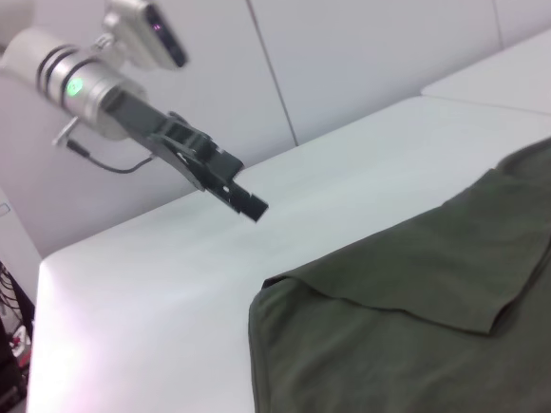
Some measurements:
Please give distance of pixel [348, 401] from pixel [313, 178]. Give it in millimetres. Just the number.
399

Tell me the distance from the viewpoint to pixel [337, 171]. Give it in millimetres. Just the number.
702

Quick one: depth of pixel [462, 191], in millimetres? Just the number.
546

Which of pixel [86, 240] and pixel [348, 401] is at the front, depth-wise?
pixel [348, 401]

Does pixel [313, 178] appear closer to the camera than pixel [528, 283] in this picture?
no

